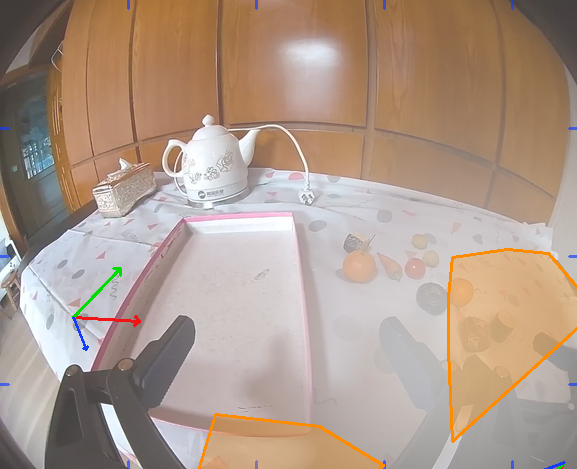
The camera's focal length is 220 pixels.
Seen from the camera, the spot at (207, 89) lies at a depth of 46.4 centimetres.
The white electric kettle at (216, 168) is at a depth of 40.7 centimetres.
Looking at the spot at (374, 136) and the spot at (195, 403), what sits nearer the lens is the spot at (195, 403).
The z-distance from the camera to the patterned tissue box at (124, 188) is 44.4 centimetres.
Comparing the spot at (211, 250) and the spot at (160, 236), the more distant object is the spot at (160, 236).
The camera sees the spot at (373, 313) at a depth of 21.9 centimetres.
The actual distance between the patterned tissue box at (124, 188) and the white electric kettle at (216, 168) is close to 28.2 centimetres.
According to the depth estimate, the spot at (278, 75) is 41.3 centimetres from the camera.
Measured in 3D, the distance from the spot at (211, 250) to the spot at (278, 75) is 44.8 centimetres.
